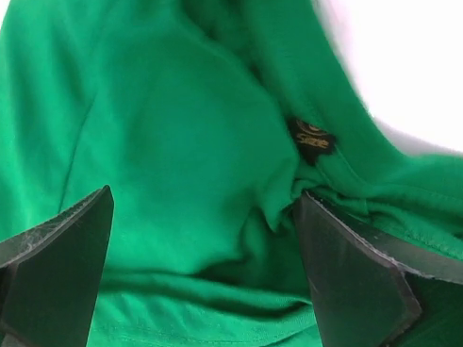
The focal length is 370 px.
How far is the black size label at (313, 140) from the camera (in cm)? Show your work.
Physical span: about 1.6 cm
Edge pixels: (300, 120), (323, 154)
Span in the image = sqrt((323 - 300)^2 + (154 - 120)^2) = 41 px
Distance = focal length * physical span / span in the image = 370 * 1.6 / 41 = 14.4 cm
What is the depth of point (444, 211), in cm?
13.9
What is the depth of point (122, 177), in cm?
16.0
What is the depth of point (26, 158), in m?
0.17
